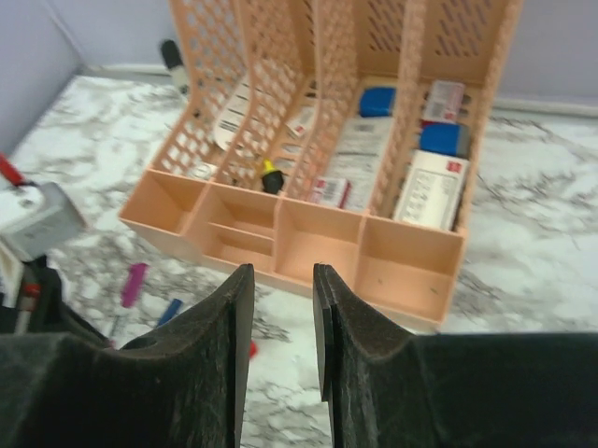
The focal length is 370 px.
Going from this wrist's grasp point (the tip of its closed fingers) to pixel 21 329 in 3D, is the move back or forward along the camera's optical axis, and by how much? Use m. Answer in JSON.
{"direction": "forward", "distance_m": 0.084}

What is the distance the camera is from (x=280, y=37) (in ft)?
1.445

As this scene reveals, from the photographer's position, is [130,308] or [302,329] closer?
[302,329]

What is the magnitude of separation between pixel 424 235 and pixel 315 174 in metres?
0.153

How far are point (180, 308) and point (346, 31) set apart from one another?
360mm

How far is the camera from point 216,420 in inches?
3.09

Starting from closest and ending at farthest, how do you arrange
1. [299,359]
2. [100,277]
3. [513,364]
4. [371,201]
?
[513,364] < [371,201] < [299,359] < [100,277]

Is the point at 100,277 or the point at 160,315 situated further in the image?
the point at 100,277

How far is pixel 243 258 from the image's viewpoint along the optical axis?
41.1cm

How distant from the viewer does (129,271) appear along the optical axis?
1.452 feet

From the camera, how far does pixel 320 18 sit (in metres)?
0.330

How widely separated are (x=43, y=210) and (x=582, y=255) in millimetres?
447

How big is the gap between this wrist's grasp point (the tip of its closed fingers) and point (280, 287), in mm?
245

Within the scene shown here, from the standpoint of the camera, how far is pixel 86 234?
19.10 inches

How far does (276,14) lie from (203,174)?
0.205m

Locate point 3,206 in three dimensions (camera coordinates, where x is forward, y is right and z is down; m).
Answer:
(0.210, -0.172, -0.011)

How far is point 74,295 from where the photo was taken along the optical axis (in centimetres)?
44.4

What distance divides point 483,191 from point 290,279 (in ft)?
0.770

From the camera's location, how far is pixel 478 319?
34.2 centimetres

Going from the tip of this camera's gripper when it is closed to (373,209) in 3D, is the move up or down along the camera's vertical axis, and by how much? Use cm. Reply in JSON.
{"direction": "up", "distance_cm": 3.3}

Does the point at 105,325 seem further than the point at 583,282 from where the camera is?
Yes

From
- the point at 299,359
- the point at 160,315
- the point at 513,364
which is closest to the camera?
the point at 513,364

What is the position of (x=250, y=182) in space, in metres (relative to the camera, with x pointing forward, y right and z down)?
(0.444, -0.060, -0.052)

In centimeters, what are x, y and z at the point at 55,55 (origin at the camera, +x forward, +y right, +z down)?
(65.3, -44.0, -30.6)

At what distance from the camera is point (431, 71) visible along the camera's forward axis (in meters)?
0.466

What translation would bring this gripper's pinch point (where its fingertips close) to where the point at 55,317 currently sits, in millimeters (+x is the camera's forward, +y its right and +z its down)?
(104, -164, 46)
